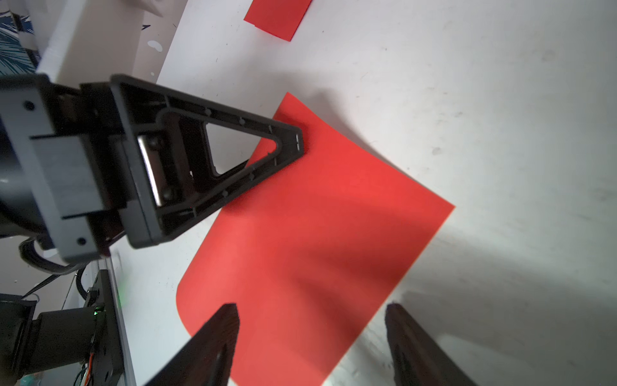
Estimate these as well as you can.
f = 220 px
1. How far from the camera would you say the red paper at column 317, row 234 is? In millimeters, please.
127 mm.
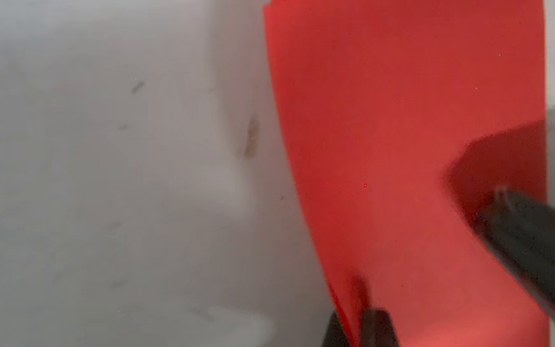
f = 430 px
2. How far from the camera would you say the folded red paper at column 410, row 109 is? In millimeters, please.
89 mm.
